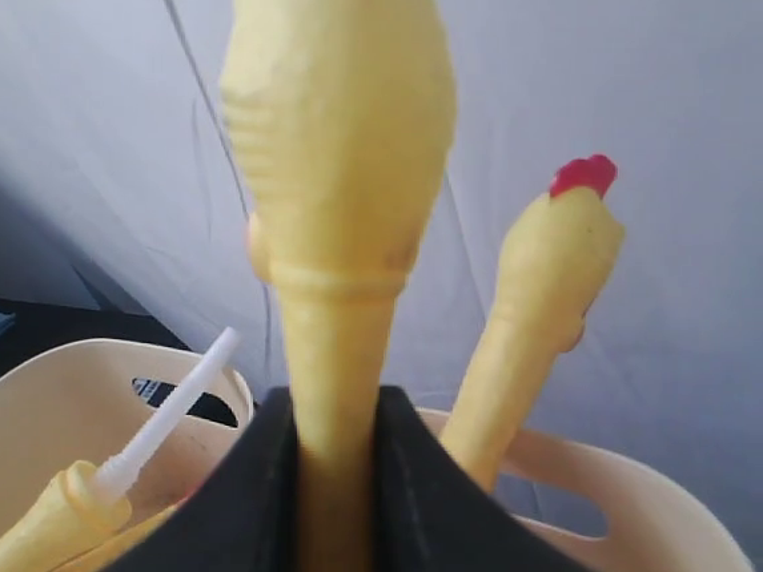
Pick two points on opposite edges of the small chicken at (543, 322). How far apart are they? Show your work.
True size ≈ 3.2 cm
Endpoints: (494, 299), (578, 338)
Size in the image = √((578 - 494)² + (338 - 299)²) = 93 px
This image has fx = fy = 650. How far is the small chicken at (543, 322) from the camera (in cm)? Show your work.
Depth = focal length · true size / size in the image = 650 · 3.2 / 93 = 22.4 cm
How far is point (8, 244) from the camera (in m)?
1.033
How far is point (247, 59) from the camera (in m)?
0.088
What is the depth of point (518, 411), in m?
0.225
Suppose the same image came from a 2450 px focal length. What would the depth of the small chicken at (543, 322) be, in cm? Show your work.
Depth = focal length · true size / size in the image = 2450 · 3.2 / 93 = 84.3 cm
